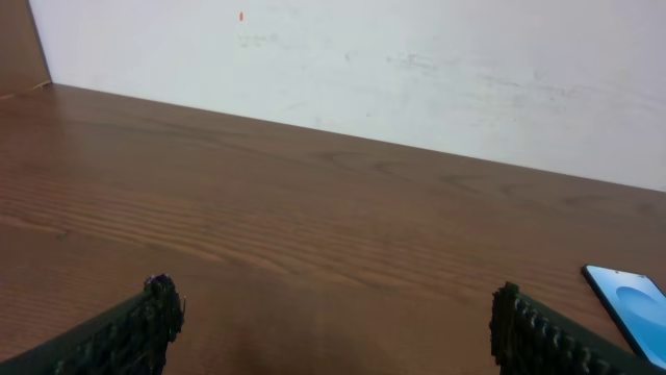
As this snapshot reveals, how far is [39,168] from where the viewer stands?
1.267ft

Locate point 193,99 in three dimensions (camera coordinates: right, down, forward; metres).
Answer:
(-0.250, -0.154, 0.589)

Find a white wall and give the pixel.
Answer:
(417, 63)

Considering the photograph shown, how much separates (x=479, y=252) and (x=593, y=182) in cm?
38.2

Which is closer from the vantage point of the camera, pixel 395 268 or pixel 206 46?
pixel 395 268

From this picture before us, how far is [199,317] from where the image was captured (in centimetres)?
26.4

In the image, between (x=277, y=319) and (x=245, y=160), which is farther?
(x=245, y=160)

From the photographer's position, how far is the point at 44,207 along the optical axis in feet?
1.100

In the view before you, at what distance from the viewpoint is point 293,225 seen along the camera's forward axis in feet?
1.226

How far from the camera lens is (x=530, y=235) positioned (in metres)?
0.431

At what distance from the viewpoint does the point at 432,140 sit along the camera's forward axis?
600 millimetres

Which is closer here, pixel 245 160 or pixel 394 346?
pixel 394 346

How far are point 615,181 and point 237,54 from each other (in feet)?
2.340

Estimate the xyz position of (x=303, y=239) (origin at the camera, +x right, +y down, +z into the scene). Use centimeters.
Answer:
(-3.4, 5.4, 35.8)

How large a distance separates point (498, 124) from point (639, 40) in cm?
22.1

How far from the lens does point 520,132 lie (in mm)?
584

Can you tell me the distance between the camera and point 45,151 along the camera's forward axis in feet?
1.363

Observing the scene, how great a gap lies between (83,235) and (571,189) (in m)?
0.684
